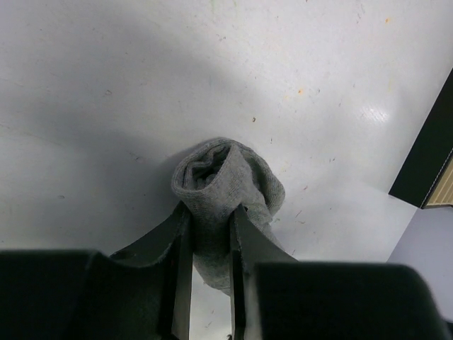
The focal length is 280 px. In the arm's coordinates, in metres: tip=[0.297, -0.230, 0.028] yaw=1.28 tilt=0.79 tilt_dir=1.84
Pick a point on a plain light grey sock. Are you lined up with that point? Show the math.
Plain light grey sock: at (226, 185)
Going straight down, the gripper lands at: (193, 189)
Offset right in the picture ≈ -0.003 m
Offset up in the picture ≈ 0.019 m
Picture right, in the arm's axes = (cos(yaw), sin(yaw)) = (cos(1.28), sin(1.28)) = (0.287, 0.958)
Picture up, in the arm's axes = (-sin(yaw), cos(yaw)) = (-0.958, 0.287)
Move = offset right × picture right + offset up × picture up = -0.003 × (0.287, 0.958) + 0.019 × (-0.958, 0.287) = (-0.019, 0.003) m
Target = tip + move = (0.297, -0.230) + (-0.019, 0.003) = (0.278, -0.227) m
Distance to move = √((-0.019)² + 0.003²) = 0.019 m
Lined up (within 0.02 m)? 0.019 < 0.02, so yes
